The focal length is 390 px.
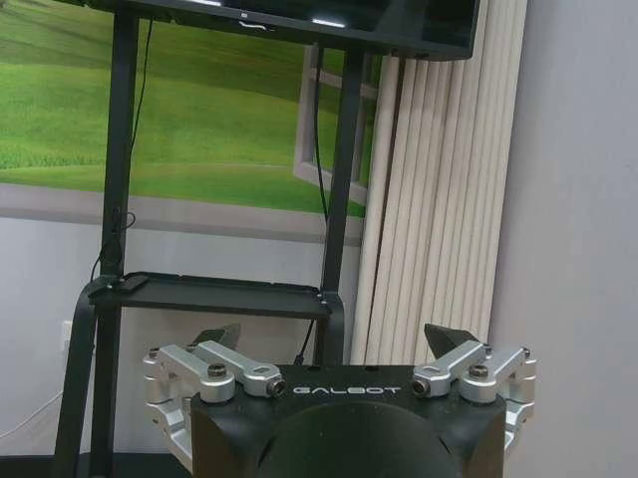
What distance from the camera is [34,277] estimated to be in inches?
37.96

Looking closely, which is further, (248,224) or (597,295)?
(248,224)

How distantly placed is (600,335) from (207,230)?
900 millimetres

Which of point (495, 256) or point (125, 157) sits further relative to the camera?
point (495, 256)

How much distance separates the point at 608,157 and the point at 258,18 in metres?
0.735

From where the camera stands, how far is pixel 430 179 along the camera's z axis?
952 mm

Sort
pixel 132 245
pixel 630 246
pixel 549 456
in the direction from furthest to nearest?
pixel 132 245, pixel 549 456, pixel 630 246

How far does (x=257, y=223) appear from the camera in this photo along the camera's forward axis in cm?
103.9

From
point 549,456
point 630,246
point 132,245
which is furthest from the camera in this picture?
point 132,245

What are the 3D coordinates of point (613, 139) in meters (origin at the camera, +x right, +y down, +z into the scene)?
(0.582, -0.200, 0.748)

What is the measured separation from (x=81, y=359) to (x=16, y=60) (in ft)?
2.331

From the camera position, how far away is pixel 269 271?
1.062 meters

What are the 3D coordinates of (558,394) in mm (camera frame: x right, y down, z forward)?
(524, 325, 825)

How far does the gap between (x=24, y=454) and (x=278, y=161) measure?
101.0cm

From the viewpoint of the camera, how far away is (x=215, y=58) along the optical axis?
970 millimetres

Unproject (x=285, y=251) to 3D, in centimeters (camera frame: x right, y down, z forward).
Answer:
(-7.6, 2.3, 106.2)

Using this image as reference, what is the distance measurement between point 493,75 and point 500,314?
0.605 metres

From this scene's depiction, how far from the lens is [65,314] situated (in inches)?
38.81

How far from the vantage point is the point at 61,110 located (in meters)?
0.927

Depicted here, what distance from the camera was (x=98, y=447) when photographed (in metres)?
0.922

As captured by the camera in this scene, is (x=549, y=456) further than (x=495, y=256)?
No

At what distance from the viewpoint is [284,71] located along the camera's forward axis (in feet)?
3.283

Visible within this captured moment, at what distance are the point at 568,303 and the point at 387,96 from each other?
2.029 ft
